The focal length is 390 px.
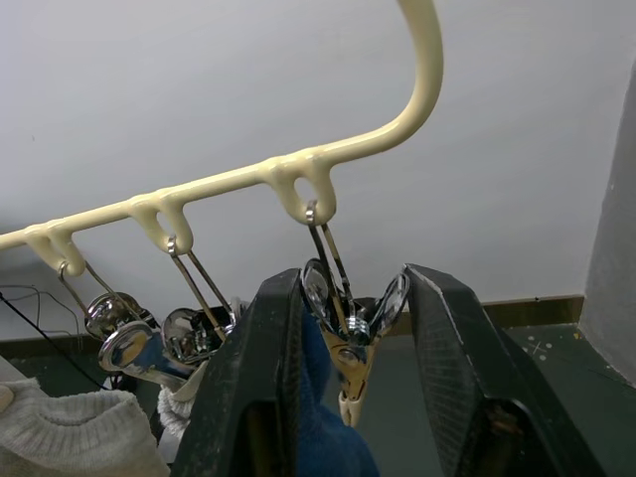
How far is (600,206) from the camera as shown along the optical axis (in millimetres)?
817

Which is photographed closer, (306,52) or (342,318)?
(342,318)

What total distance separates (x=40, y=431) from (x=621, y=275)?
0.948 m

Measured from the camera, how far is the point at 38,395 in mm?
216

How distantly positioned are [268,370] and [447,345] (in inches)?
1.34

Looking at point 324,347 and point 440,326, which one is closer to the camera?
point 440,326

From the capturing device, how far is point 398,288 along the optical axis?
108mm

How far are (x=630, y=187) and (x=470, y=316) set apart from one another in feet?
2.708

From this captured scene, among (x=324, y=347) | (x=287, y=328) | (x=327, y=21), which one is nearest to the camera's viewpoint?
(x=287, y=328)

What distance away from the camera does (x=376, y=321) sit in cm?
10.9

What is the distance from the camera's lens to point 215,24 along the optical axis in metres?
0.689

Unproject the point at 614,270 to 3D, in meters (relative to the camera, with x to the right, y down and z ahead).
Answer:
(0.615, 0.076, 0.791)

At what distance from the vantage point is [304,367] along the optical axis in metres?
0.091

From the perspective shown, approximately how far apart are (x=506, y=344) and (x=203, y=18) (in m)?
0.776

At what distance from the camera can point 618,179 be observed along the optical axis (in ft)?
2.348

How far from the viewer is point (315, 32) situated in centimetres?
67.5

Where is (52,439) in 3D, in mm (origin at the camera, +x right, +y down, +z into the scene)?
(-147, 114, 214)
